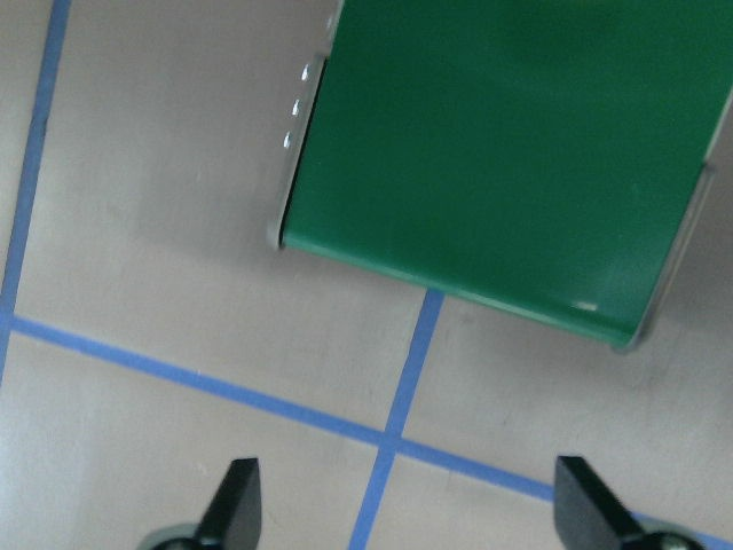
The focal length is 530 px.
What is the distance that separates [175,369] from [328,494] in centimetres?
11.5

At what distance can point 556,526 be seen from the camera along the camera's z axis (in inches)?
5.77

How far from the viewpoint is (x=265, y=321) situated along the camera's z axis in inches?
11.82

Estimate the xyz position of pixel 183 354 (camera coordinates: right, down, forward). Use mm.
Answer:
(-109, 47, 308)

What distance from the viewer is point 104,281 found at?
0.31m

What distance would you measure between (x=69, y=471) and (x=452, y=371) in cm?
24.3

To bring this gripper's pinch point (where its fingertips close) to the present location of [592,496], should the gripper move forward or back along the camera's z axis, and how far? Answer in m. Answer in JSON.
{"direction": "back", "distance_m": 0.036}

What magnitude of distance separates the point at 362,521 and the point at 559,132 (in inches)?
9.48

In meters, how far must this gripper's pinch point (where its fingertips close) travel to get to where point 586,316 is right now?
0.10

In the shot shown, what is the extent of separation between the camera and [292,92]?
28.1cm

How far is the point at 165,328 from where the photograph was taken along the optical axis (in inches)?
12.06

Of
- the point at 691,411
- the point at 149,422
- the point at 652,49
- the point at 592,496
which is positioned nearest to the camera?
the point at 592,496

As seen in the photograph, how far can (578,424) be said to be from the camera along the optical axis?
11.50 inches

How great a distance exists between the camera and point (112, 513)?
327 mm

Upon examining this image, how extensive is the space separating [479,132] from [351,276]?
0.380 feet

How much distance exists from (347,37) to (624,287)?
0.15 m

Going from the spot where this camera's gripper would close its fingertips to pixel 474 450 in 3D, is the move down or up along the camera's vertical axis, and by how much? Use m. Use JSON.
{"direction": "down", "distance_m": 0.041}

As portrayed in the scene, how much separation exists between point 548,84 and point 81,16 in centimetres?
24.9

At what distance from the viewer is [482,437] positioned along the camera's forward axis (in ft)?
0.98

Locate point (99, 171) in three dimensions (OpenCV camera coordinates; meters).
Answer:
(-0.153, -0.058, 0.297)

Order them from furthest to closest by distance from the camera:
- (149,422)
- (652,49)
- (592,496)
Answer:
(149,422) > (652,49) > (592,496)

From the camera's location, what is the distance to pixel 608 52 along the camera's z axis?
0.650 ft

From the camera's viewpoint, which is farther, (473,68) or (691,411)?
(691,411)

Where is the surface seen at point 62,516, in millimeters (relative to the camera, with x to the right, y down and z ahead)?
(-194, 152, 330)

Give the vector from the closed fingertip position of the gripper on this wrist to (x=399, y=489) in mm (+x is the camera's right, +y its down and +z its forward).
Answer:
(4, 66, 146)

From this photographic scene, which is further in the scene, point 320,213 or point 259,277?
point 259,277

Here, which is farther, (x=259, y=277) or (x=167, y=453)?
(x=167, y=453)
